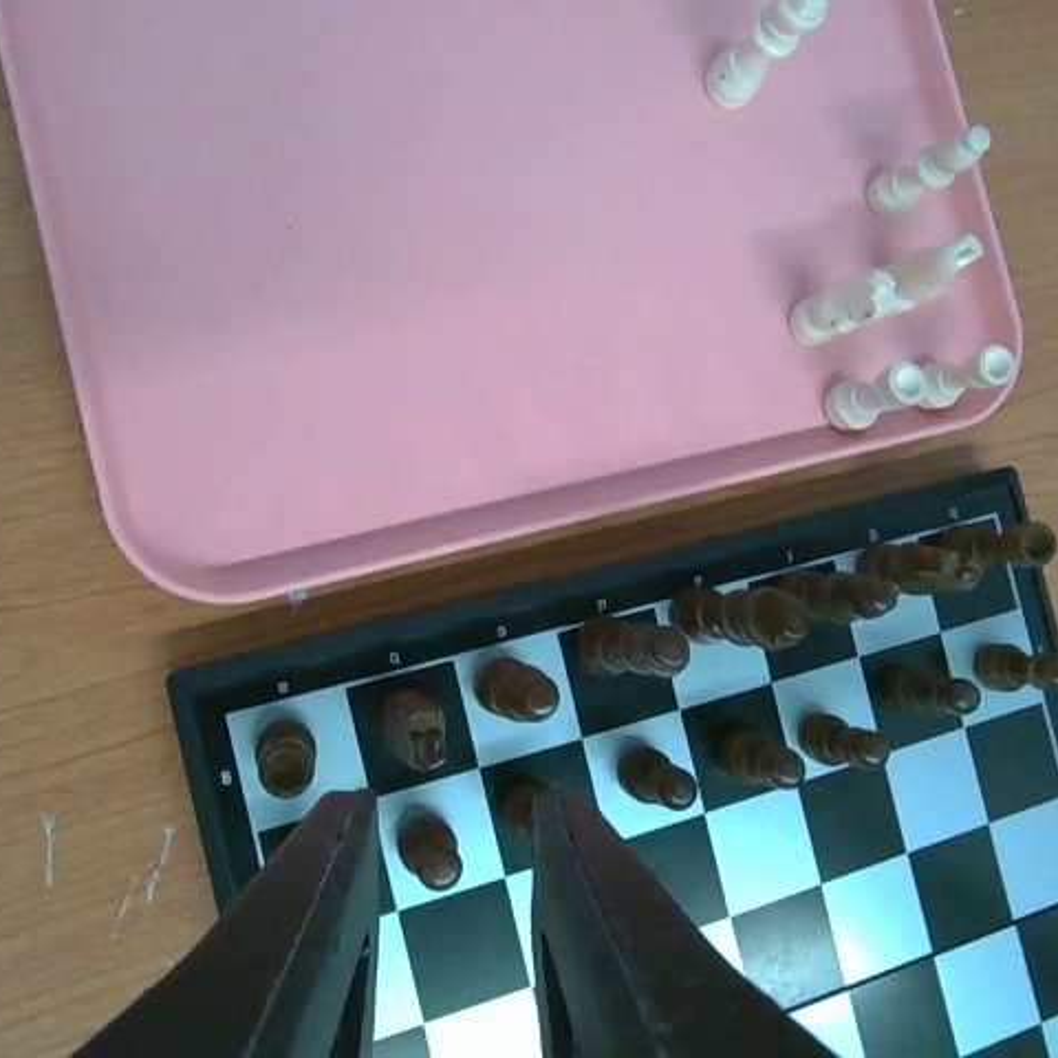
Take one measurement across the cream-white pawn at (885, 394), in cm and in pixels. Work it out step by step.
Physical size ≈ 3.1 cm
Edge pixels: (828, 414), (926, 381)
Size in the image = √((926 − 828)² + (414 − 381)²) = 103 px
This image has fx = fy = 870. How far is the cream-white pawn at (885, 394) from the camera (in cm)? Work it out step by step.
Depth = focal length × physical size / size in the image = 870 × 3.1 / 103 = 26.2 cm
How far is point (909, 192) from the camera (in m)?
0.289
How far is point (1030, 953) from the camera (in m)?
0.274
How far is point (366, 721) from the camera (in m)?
0.239
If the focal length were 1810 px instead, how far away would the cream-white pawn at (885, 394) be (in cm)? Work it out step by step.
Depth = focal length × physical size / size in the image = 1810 × 3.1 / 103 = 54.5 cm
